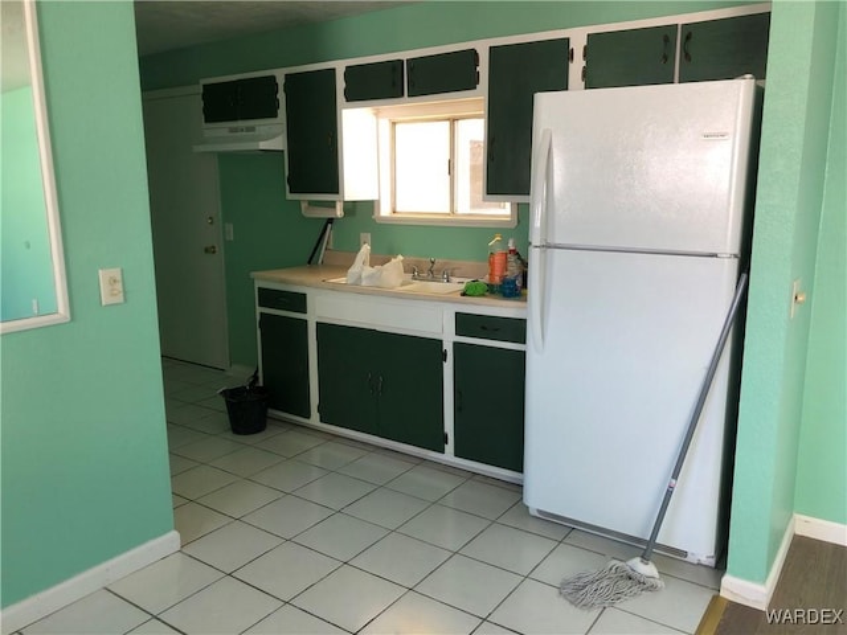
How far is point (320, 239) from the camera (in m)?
4.25
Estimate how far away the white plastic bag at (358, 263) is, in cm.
356.1
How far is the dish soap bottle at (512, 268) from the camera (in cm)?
327.1
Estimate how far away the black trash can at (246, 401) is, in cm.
382.8
